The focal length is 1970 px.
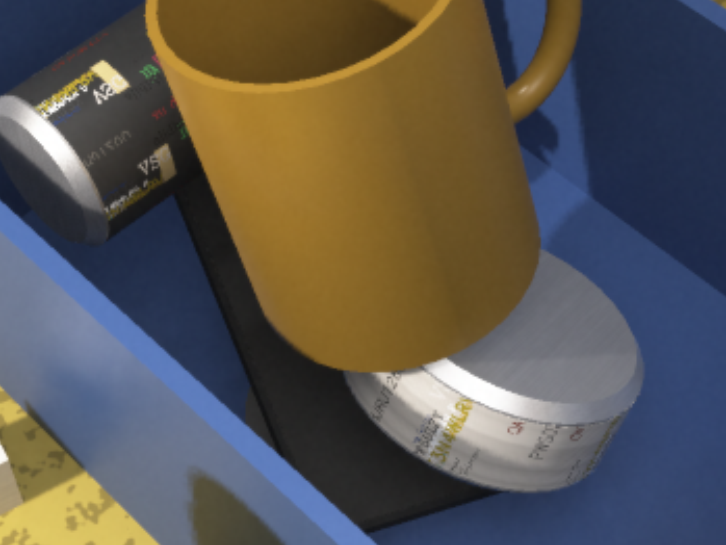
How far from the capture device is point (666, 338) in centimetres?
65.1

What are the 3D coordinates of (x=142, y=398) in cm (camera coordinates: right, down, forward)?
(-6.0, 3.4, 53.2)

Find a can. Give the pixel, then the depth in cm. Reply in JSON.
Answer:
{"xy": [519, 392], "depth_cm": 54.3}

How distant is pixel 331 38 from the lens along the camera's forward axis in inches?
21.85

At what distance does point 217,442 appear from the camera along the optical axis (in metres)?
0.504

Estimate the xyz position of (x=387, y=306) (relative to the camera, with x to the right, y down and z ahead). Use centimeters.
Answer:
(0.7, 0.9, 52.0)

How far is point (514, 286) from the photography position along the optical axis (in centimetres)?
54.1

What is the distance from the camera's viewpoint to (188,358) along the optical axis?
652mm

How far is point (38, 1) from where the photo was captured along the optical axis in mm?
627

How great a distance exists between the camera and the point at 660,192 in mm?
650

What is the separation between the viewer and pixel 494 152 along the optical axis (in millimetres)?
510

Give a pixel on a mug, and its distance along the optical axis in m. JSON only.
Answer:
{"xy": [375, 150], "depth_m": 0.479}
